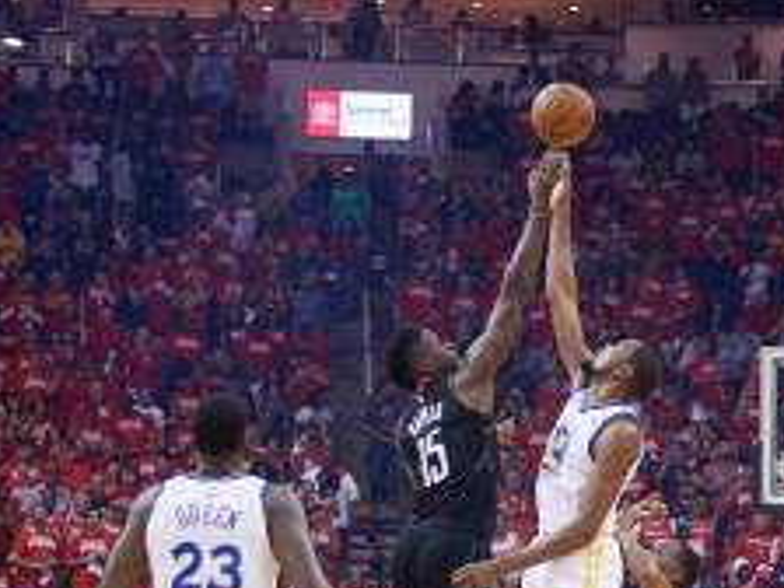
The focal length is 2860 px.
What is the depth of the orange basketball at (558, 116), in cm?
1168.8
